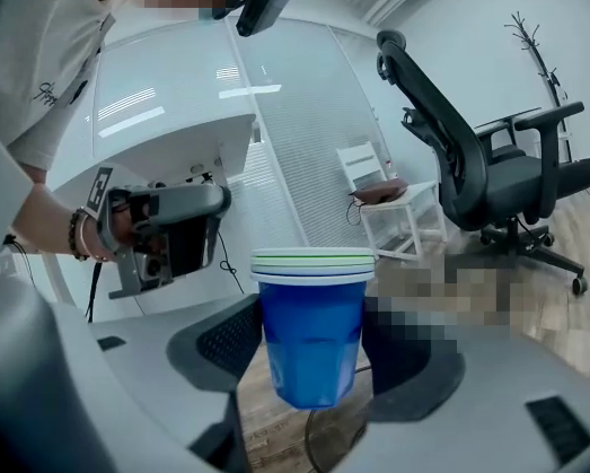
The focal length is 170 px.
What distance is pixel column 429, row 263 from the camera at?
845 mm.
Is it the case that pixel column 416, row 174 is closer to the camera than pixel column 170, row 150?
No.
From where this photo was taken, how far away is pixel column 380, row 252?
1137 mm.
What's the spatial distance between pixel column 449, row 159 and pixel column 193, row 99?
1399 mm.
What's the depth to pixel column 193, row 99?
796 mm.
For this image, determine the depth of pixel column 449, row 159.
429 mm.
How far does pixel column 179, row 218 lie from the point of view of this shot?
148 mm.
